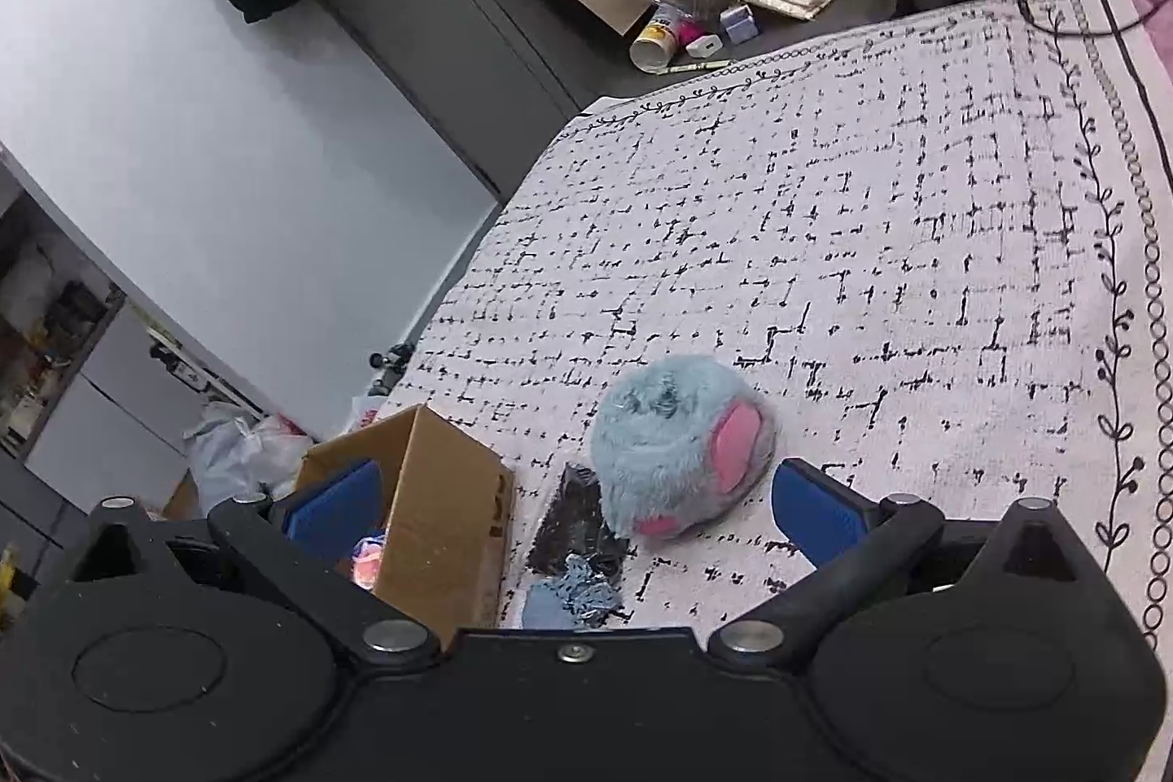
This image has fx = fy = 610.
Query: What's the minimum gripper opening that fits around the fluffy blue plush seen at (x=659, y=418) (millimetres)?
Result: That'd be about 89 mm.
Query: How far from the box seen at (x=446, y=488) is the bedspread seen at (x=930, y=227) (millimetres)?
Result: It's about 330 mm.
